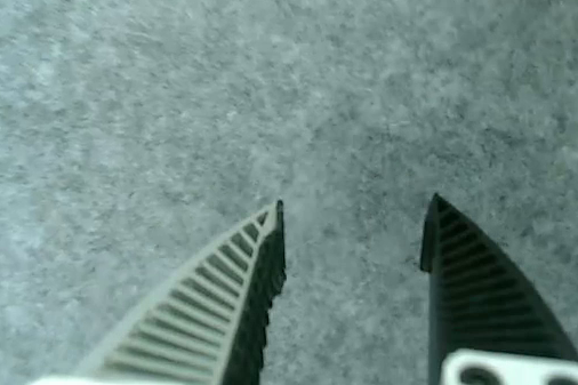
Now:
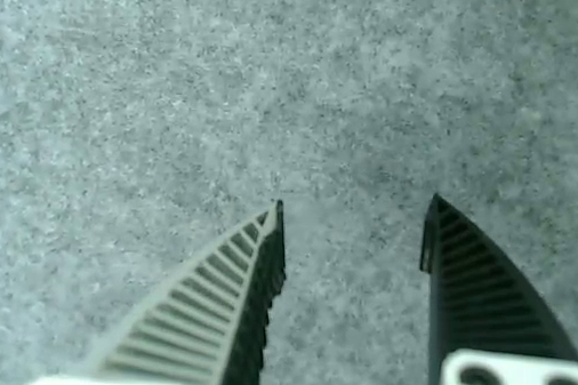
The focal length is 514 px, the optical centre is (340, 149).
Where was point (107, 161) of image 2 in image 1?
[157, 165]
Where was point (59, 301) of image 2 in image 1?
[94, 300]
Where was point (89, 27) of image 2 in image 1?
[155, 34]
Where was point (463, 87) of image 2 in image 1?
[507, 122]
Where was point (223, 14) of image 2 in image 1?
[285, 32]
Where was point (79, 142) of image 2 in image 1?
[131, 144]
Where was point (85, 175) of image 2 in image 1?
[133, 177]
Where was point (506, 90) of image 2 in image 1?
[548, 129]
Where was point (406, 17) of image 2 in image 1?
[458, 51]
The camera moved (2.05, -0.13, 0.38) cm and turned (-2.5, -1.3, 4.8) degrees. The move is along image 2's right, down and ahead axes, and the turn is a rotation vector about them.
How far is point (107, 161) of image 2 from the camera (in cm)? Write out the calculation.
In image 1: (157, 165)
Lens distortion: small
With the camera's turn undone = (157, 165) rotated by (2.5, 1.3, -4.8) degrees = (171, 157)
Parallax in x = 171 - 107 = 64 px
Pixels from centre = 171 - 340 = -169 px
Depth = (focal length * move right - pixels from centre * move ahead) / parallax = (514 * 2.05 - (-169) * 0.38) / 64 = (1053.7 - (-64.22)) / 64 = 1117.92 / 64 = 17.5 cm
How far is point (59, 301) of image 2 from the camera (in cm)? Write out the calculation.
In image 1: (94, 300)
Lens distortion: small
With the camera's turn undone = (94, 300) rotated by (2.5, 1.3, -4.8) degrees = (123, 294)
Parallax in x = 123 - 59 = 64 px
Pixels from centre = 123 - 340 = -217 px
Depth = (focal length * move right - pixels from centre * move ahead) / parallax = (514 * 2.05 - (-217) * 0.38) / 64 = (1053.7 - (-82.46)) / 64 = 1136.16 / 64 = 17.8 cm
